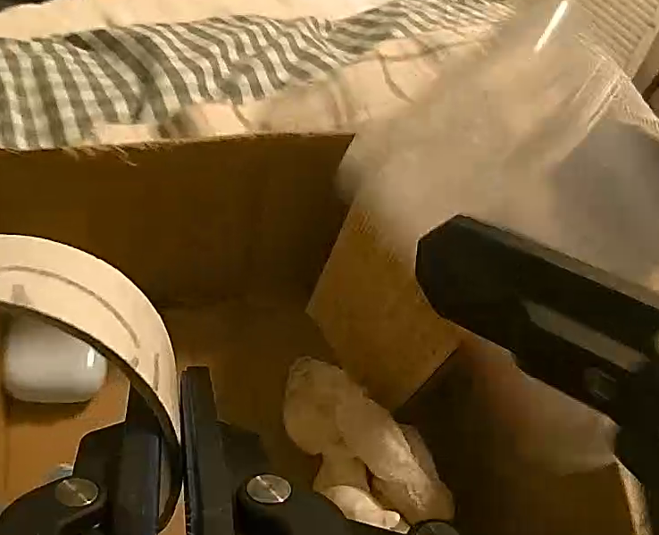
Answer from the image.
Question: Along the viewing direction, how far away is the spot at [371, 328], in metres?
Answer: 0.24 metres

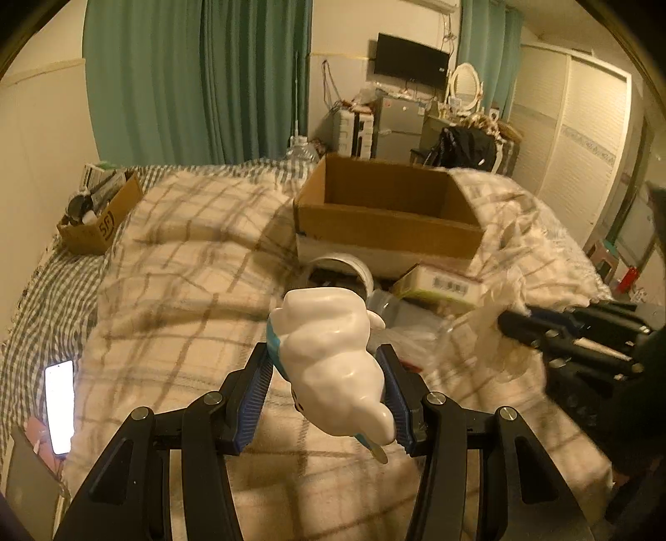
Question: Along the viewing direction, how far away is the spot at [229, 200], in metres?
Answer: 0.38 metres

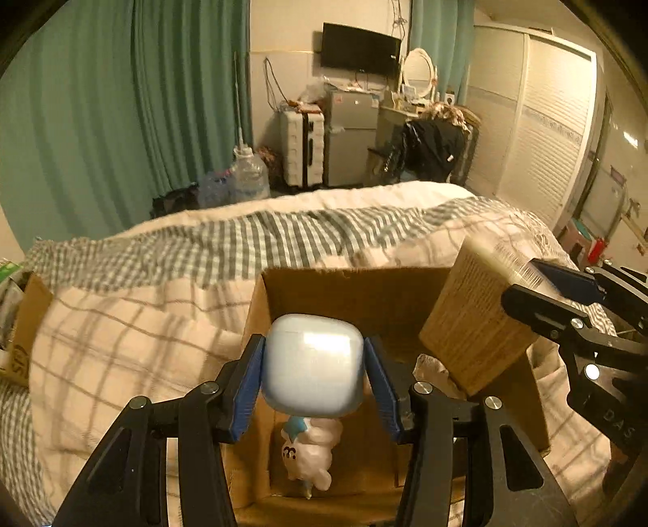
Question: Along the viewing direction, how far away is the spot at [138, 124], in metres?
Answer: 1.32 metres

